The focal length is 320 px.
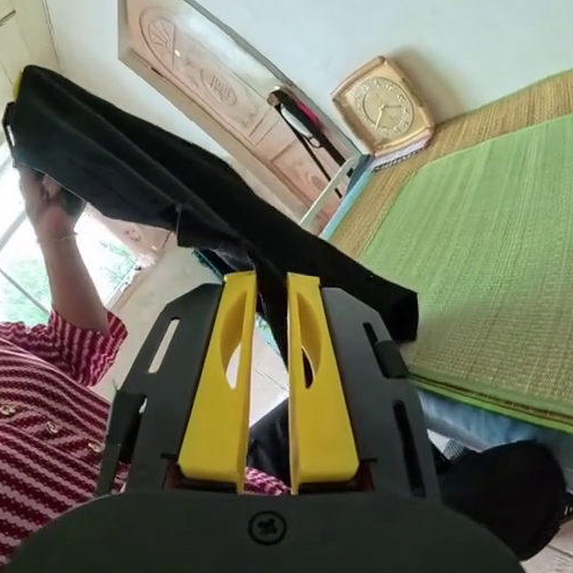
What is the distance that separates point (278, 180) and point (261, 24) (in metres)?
1.20

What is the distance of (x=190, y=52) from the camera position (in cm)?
150.9

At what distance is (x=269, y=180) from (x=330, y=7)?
1.40 m

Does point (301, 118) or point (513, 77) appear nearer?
point (513, 77)

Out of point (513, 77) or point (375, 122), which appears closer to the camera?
point (513, 77)

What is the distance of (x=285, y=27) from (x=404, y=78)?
0.55 metres

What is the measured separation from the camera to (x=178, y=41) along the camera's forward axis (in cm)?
146.2

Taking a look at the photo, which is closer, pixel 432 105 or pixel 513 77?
pixel 513 77

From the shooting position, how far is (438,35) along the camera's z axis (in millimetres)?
777

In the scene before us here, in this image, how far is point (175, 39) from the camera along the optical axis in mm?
1463

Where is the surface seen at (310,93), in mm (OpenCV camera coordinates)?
(125, -909, 1345)

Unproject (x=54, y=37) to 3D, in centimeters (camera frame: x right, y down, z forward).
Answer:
(-208.5, -231.5, 186.9)

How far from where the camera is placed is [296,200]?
7.589ft

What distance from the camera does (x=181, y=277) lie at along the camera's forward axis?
117.25 inches

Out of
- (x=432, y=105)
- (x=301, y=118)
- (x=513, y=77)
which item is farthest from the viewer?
(x=301, y=118)

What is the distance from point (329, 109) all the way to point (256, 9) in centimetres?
57.0

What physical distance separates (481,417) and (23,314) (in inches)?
137.85

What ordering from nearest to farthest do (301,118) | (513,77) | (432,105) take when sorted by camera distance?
1. (513,77)
2. (432,105)
3. (301,118)

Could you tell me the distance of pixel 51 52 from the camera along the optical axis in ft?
6.50

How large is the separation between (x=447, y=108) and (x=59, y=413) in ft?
4.50

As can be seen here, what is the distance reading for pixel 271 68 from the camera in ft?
4.35

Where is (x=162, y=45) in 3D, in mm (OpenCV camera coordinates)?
(-753, -1526, 1563)

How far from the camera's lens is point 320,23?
38.65 inches
